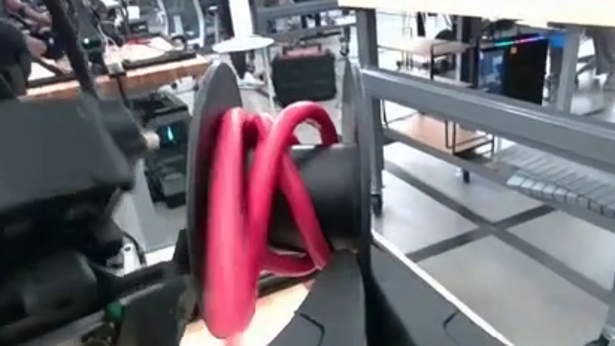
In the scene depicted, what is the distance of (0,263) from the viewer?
15.9 centimetres

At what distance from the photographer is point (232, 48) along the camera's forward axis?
317.5 centimetres

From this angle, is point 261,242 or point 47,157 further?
point 47,157

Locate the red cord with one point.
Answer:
(256, 208)

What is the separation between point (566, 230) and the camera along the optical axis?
6.522 feet

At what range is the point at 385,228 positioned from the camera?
2.166 metres

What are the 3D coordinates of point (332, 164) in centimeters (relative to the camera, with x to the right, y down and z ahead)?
(0.6, -0.2, 11.8)

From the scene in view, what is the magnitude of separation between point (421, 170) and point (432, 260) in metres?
0.861

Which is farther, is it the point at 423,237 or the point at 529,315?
the point at 423,237

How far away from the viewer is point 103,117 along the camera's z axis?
163 millimetres

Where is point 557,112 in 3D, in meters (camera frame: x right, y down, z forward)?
(0.673, -0.162, 1.294)

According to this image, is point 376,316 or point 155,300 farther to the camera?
point 155,300

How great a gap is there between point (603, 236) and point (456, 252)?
60.0 cm

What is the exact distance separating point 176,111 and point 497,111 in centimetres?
166.9

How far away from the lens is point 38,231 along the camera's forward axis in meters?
0.156

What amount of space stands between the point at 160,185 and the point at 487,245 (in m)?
1.651

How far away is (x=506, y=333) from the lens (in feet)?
4.930

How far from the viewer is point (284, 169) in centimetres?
11.4
